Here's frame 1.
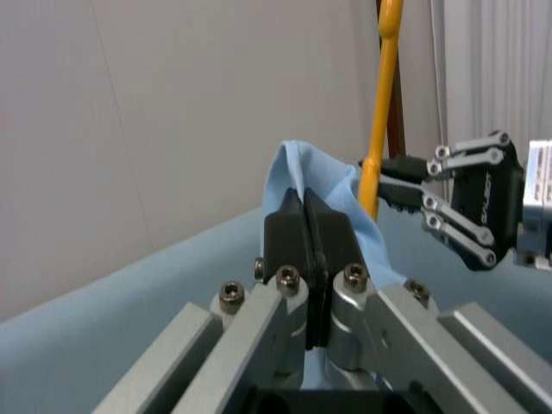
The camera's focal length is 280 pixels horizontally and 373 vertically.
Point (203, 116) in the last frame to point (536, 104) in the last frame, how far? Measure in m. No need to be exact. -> 1.02
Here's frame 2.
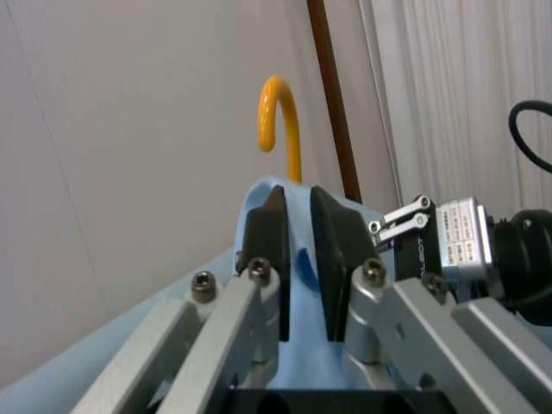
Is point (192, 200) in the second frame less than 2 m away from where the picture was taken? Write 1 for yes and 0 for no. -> 1
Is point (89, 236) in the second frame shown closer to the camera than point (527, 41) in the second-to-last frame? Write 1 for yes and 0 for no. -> 1
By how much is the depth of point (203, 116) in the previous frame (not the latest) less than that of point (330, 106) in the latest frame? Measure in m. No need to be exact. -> 0.30
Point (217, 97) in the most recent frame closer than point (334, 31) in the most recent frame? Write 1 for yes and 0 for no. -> 1
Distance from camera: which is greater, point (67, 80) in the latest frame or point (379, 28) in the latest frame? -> point (379, 28) in the latest frame
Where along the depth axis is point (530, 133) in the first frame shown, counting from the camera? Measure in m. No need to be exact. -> 0.91
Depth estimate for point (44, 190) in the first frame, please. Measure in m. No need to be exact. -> 0.58
